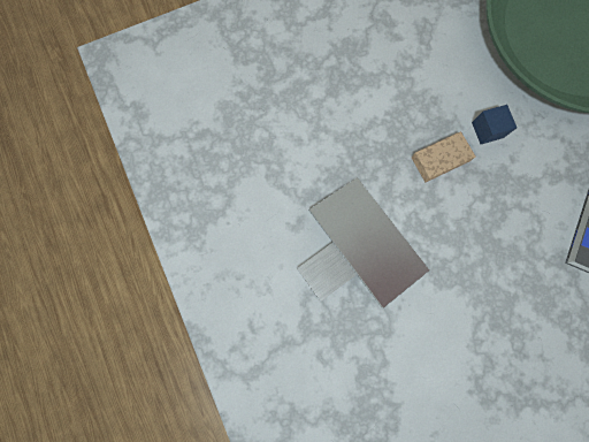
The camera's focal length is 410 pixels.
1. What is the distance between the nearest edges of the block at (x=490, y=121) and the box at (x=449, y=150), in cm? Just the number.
2.3
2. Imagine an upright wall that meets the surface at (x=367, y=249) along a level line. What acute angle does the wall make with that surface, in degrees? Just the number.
80
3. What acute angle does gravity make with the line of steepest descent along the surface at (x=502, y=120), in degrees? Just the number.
90
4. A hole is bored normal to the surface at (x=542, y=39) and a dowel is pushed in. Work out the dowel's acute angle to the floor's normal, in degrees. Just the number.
0
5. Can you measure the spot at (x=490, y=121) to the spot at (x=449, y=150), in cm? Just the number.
5.5
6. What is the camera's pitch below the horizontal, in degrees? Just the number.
79
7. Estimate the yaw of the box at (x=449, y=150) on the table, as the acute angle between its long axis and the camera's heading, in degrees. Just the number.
62
